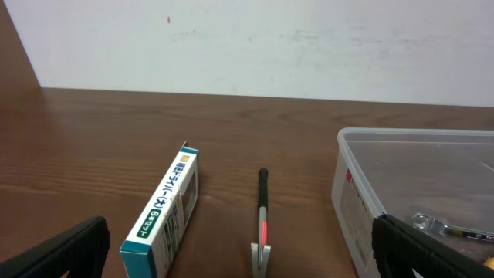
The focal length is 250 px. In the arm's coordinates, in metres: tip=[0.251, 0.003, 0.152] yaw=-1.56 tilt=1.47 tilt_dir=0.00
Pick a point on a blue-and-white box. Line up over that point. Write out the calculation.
Blue-and-white box: at (175, 192)
Where the gripper would land: below the image
Offset right in the image ~ -0.065 m
Offset up in the image ~ 0.111 m
Image right, in the arm's axes = (cos(yaw), sin(yaw)) = (cos(-1.56), sin(-1.56)) = (0.011, -1.000)
Image up, in the arm's axes = (-sin(yaw), cos(yaw)) = (1.000, 0.011)
Move = offset right * image right + offset up * image up = -0.065 * (0.011, -1.000) + 0.111 * (1.000, 0.011) = (0.110, 0.066) m
Target = tip + move = (0.251, 0.003) + (0.110, 0.066) = (0.361, 0.069) m
Length of the move = sqrt(0.110**2 + 0.066**2) = 0.128 m
Lined up already (within 0.02 m)? 0.128 >= 0.02, so no
